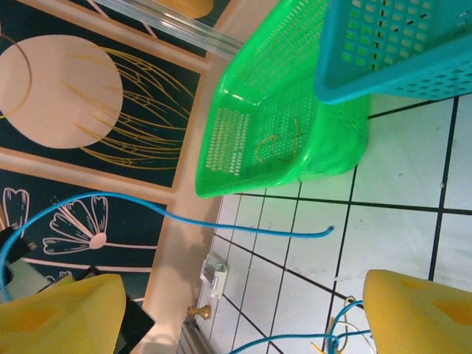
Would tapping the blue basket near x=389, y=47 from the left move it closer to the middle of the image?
no

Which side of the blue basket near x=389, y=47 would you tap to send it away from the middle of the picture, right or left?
left

